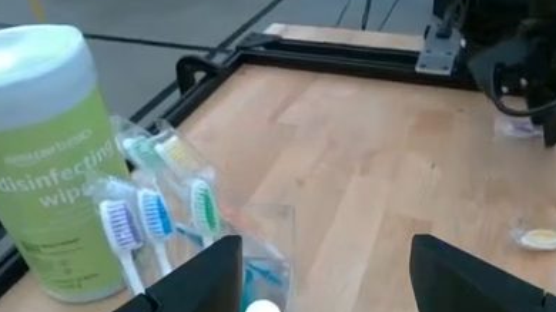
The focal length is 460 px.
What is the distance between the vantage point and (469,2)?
60.0 cm

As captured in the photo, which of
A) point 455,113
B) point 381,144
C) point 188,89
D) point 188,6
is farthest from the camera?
point 188,6

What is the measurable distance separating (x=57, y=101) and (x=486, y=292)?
0.299 meters

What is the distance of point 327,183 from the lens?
1.681ft

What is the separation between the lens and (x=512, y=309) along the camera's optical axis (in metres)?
0.067

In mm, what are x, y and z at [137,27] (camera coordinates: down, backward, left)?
(-958, -3483, 1051)

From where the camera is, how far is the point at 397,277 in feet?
1.313

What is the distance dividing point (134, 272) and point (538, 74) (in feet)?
1.450

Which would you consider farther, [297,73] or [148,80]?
[148,80]

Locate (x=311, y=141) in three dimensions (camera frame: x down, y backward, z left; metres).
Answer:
(-0.017, -0.578, -0.042)

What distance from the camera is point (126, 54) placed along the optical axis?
3.077 metres

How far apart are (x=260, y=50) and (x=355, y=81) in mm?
174

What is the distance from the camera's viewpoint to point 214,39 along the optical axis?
10.388 feet

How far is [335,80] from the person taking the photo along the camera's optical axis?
70.5 cm

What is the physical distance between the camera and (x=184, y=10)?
3705 millimetres

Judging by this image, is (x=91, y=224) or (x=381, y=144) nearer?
(x=91, y=224)

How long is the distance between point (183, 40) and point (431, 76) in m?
2.773

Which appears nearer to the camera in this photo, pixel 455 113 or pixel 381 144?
pixel 381 144

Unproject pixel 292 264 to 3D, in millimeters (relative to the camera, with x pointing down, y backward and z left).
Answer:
(99, -420, -14)

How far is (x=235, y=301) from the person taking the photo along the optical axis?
9.5 cm

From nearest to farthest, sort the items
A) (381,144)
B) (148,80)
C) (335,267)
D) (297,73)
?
(335,267) → (381,144) → (297,73) → (148,80)

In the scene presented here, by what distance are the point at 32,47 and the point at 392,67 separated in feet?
1.653

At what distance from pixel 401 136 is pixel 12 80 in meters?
0.429
